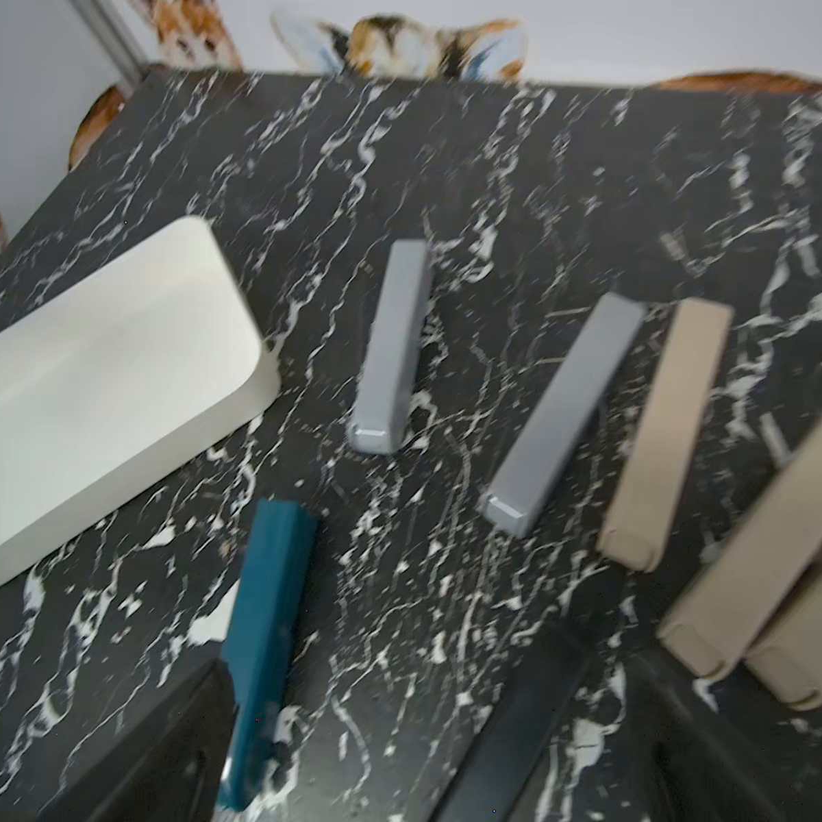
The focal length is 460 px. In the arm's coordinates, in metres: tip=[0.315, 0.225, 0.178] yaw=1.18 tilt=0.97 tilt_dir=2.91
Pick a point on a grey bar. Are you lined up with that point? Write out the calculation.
Grey bar: at (527, 475)
Spot straight below the gripper: (507, 678)
Error right in the picture: about 0.018 m
Error up in the picture: about 0.090 m
Picture right, in the arm's axes = (cos(yaw), sin(yaw)) = (cos(1.18), sin(1.18)) = (0.381, 0.925)
Picture up, in the arm's axes = (-sin(yaw), cos(yaw)) = (-0.925, 0.381)
Move = error right * picture right + error up * picture up = 0.018 * (0.381, 0.925) + 0.090 * (-0.925, 0.381) = (-0.076, 0.051) m
Target = tip + move = (0.315, 0.225) + (-0.076, 0.051) = (0.239, 0.276) m
Distance to move = sqrt((-0.076)^2 + 0.051^2) = 0.092 m
Lined up (within 0.02 m)? 0.092 >= 0.02, so no
